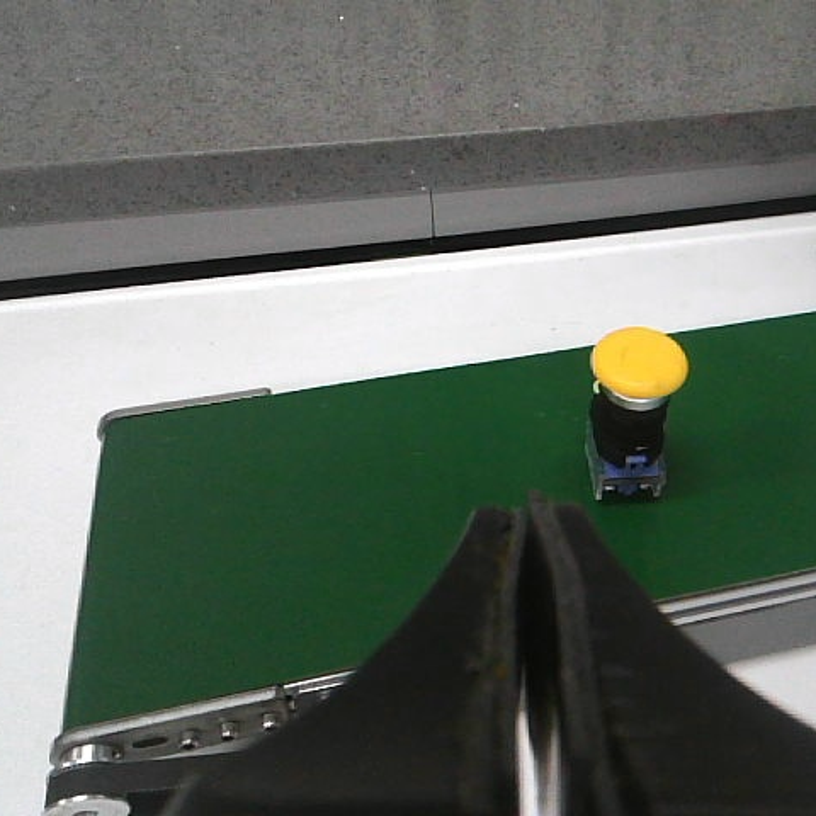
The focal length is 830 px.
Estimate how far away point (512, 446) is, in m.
0.390
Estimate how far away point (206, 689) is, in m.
0.307
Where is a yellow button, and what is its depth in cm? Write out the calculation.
Position in the image: (640, 361)
Edge pixels: (592, 362), (687, 362)
Span in the image = 687 - 592 = 95 px
Real span ≈ 3.6 cm
Depth = focal length * real span / span in the image = 830 * 3.6 / 95 = 31.5 cm
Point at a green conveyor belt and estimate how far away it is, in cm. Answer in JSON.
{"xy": [272, 531], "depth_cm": 35.5}
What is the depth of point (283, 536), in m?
0.354
